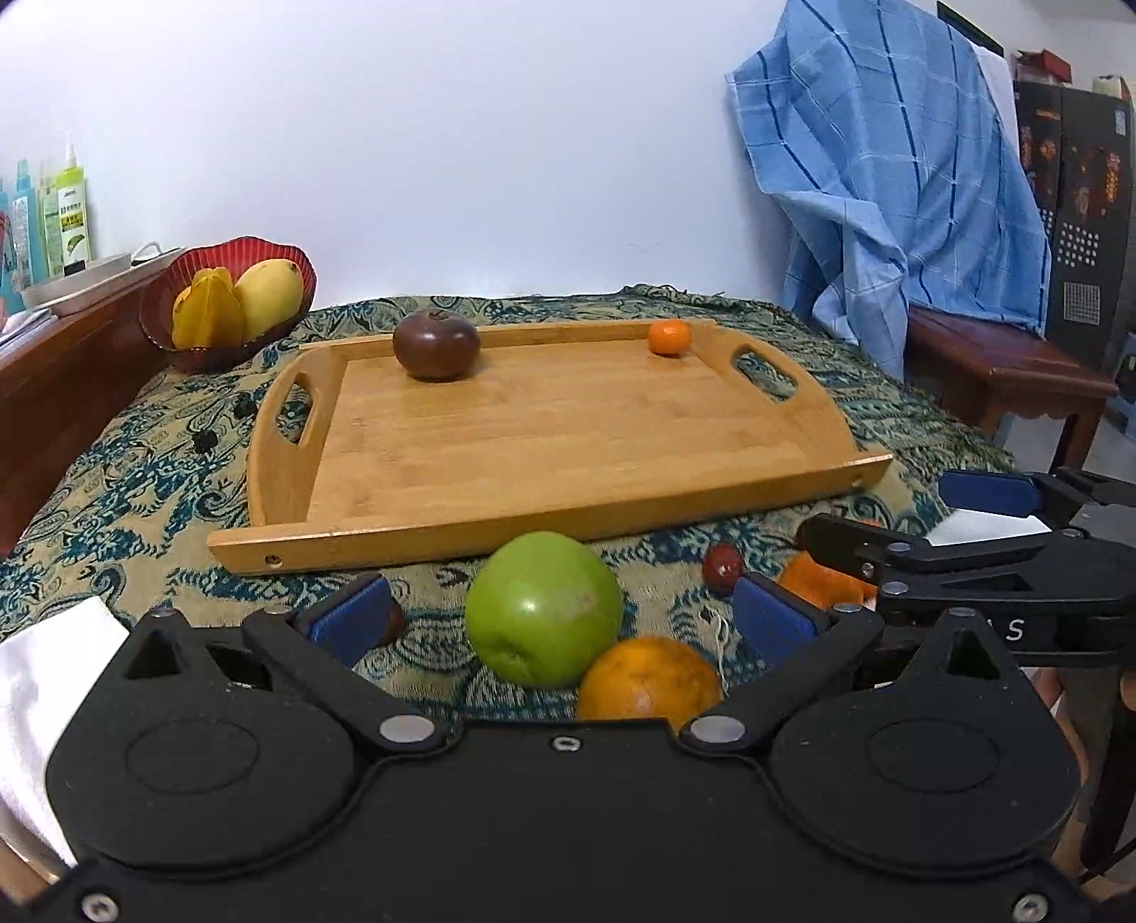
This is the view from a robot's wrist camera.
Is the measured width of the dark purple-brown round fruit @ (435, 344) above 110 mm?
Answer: No.
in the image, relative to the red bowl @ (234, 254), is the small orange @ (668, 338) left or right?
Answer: Right.
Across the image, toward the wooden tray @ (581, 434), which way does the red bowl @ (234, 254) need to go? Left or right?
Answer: Right.
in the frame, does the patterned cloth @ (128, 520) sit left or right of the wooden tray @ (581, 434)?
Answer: Left.
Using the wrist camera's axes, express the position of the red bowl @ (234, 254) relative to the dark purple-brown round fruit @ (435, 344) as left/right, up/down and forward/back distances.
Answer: 337 mm left; 176 mm up; 185 mm forward.
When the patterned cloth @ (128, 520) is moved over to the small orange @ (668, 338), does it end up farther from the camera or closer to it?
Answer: Farther.
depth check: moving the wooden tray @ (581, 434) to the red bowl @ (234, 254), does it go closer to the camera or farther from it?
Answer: Farther.
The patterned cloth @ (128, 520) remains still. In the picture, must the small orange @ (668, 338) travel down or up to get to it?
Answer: Down.
